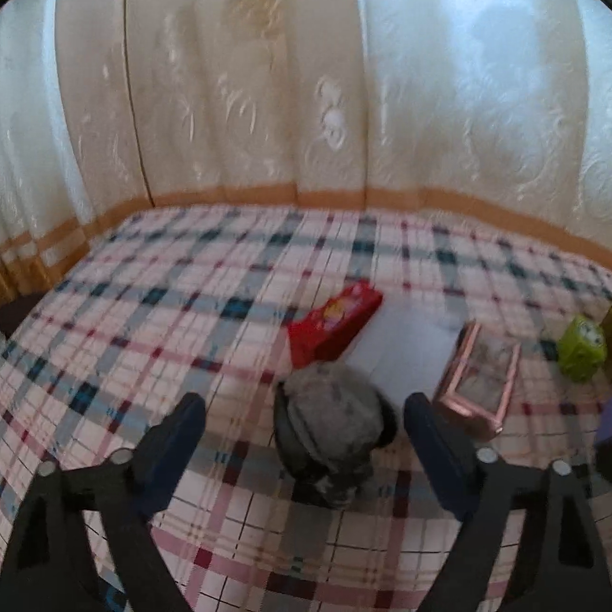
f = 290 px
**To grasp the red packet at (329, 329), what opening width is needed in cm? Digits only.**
2.6

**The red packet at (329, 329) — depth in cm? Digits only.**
15.3

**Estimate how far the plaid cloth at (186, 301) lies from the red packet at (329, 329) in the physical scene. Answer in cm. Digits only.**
13.1

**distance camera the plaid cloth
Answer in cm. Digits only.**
22.4

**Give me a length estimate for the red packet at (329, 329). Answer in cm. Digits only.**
6.6

